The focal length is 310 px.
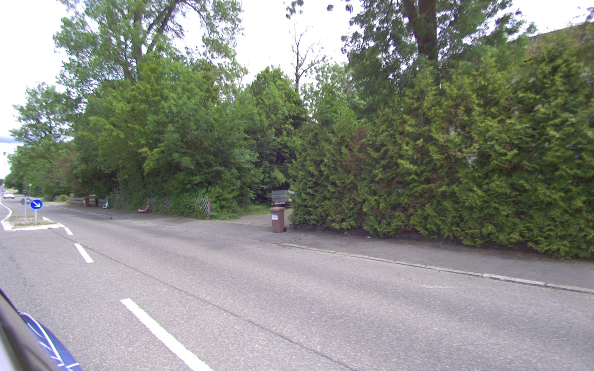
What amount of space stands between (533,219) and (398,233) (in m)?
3.17

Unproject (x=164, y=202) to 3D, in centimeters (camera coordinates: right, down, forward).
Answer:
(-838, 116, 2014)

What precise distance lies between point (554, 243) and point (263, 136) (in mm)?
25010

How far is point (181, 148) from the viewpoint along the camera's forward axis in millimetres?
17687

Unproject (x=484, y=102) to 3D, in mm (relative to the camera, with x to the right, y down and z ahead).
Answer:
(4858, -2028, 7827)

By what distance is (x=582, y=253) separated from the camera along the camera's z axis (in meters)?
6.46

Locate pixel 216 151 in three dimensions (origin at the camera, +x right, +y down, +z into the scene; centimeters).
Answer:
(-454, -192, 1841)

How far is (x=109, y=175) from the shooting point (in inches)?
1098

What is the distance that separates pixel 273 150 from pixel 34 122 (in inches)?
1740

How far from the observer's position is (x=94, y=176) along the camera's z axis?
27535 millimetres

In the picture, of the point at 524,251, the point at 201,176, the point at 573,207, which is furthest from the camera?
the point at 201,176

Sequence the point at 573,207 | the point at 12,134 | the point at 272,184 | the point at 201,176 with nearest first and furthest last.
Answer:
the point at 573,207 → the point at 201,176 → the point at 272,184 → the point at 12,134

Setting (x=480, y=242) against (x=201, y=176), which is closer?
(x=480, y=242)

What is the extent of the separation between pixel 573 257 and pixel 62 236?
45.9 feet

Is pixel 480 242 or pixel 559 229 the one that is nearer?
pixel 559 229

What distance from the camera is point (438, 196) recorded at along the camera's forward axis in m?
8.82

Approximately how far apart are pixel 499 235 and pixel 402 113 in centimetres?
430

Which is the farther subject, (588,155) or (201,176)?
(201,176)

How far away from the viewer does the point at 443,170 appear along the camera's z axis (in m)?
8.20

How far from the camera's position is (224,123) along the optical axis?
19995 millimetres

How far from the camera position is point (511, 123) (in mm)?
7092

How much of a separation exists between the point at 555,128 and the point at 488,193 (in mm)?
1825

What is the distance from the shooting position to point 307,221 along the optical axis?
11.4 m
